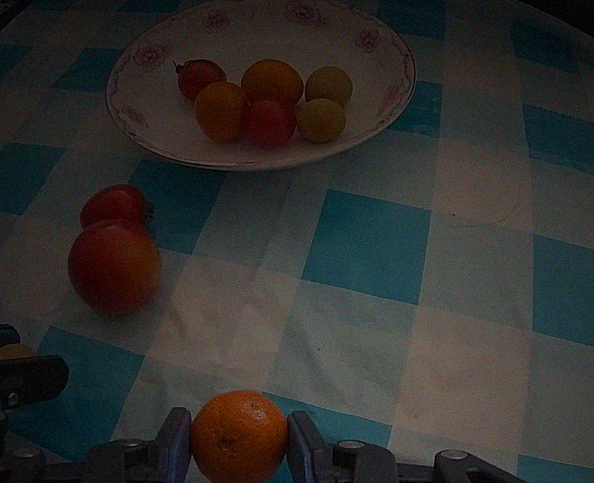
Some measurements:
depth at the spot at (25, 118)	30 cm
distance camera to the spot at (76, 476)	8 cm
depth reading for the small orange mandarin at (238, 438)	12 cm
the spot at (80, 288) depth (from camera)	19 cm
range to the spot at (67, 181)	26 cm
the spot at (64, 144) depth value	28 cm
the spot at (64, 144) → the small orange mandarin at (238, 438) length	24 cm
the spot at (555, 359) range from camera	19 cm
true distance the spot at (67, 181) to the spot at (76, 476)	22 cm
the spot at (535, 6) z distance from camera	32 cm
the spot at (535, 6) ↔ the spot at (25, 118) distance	40 cm
